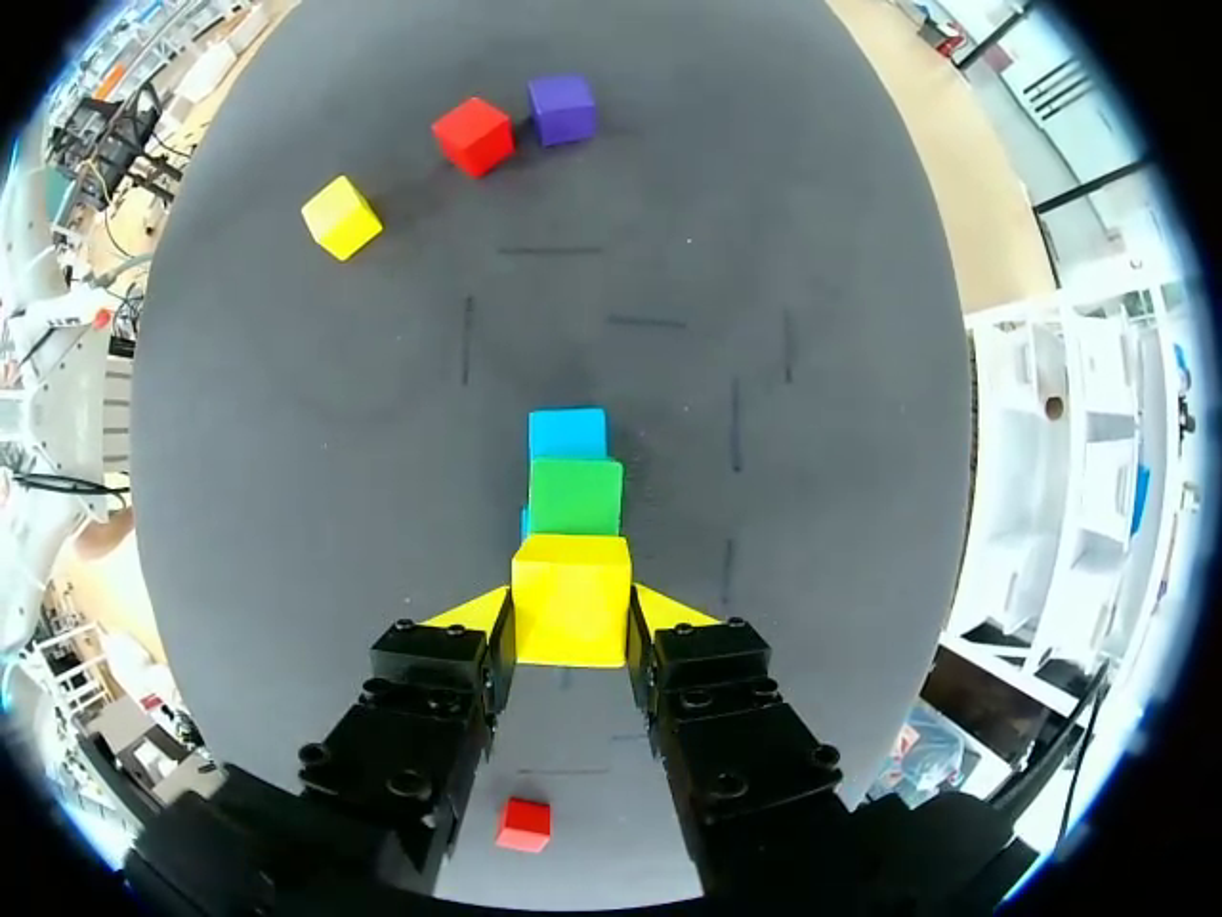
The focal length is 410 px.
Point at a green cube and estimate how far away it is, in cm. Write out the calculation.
Position in the image: (575, 491)
Edge pixels: (529, 496), (621, 496)
Apparent span = 621 - 529 = 92 px
Physical span ~ 2.9 cm
Depth = focal length * physical span / apparent span = 410 * 2.9 / 92 = 12.9 cm
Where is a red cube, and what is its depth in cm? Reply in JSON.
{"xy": [472, 134], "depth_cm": 15.1}
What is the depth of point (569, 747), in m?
0.192
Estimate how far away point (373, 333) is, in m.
0.181
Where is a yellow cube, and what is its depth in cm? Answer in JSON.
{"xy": [340, 220], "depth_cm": 15.0}
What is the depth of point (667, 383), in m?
0.187
